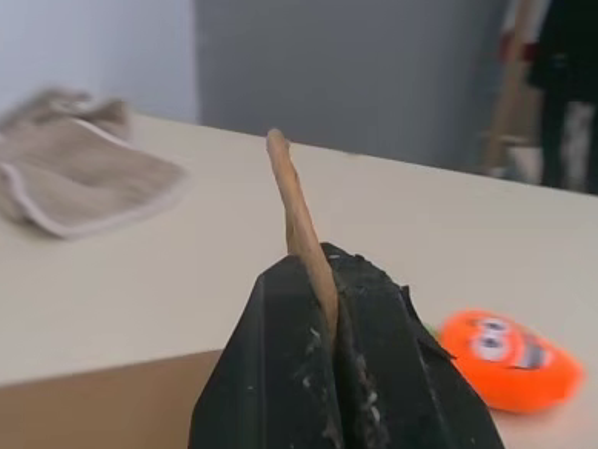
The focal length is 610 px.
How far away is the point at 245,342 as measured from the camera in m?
0.069

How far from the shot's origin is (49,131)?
0.626m

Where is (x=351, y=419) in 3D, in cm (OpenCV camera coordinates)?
(0.5, 2.0, 6.2)

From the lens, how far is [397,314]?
7.2 cm

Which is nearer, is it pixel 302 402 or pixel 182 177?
pixel 302 402

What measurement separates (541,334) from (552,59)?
69.0 centimetres

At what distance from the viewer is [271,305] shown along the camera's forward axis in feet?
0.237

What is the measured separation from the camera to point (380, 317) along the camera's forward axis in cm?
7.2

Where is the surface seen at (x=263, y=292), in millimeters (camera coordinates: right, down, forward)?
(-4, 8, 75)

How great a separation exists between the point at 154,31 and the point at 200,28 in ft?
0.383

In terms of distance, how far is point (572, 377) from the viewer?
0.387m

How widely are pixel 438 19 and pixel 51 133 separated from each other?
611mm

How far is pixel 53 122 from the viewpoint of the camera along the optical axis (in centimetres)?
64.3

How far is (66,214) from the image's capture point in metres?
0.560

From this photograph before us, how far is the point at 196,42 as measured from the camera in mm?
999

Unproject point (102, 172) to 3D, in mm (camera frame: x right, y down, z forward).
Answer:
(-205, -54, 624)

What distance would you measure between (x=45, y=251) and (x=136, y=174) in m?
0.137

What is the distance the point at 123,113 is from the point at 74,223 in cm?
22.4

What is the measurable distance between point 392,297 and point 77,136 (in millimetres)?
624
